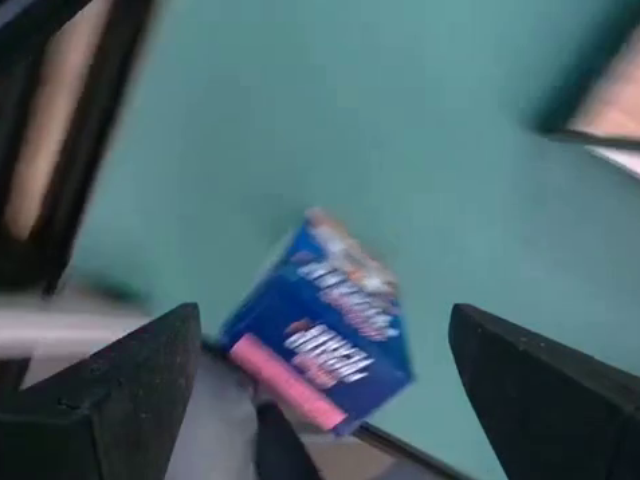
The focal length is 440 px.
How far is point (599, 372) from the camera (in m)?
0.069
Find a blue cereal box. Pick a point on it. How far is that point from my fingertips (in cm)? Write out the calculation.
Where the fingertips would meet: pixel (327, 321), depth ≈ 11.0 cm
Blue cereal box: pixel (314, 334), depth ≈ 17.2 cm
Forward = object depth - fingertip depth = 17.2 - 11.0 = 6.2 cm
Right of the fingertips ≈ 0.1 cm
Down from the fingertips ≈ 1.6 cm
Distance = sqrt(forward^2 + right^2 + down^2) = sqrt(6.2^2 + 0.1^2 + 1.6^2) = 6.4 cm
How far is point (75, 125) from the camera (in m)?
0.270
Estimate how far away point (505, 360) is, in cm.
8.2
